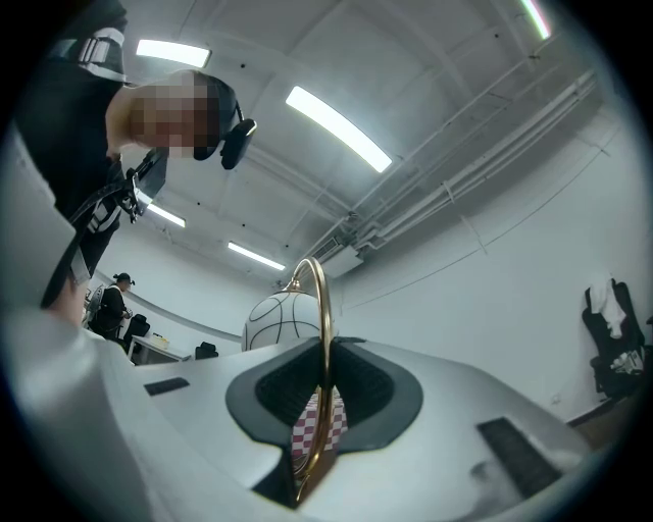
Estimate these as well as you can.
Question: whats closer to the camera pixel column 410, row 256 or pixel column 356, row 295
Answer: pixel column 410, row 256

Question: whats closer to the camera pixel column 334, row 154 or pixel column 347, row 121
Answer: pixel column 347, row 121

Question: whats closer to the camera pixel column 415, row 205 or pixel column 296, row 167
Answer: pixel column 415, row 205

Question: How far does the camera sit from pixel column 400, row 170? Report lengths in feet. Just the number.
Answer: 6.4

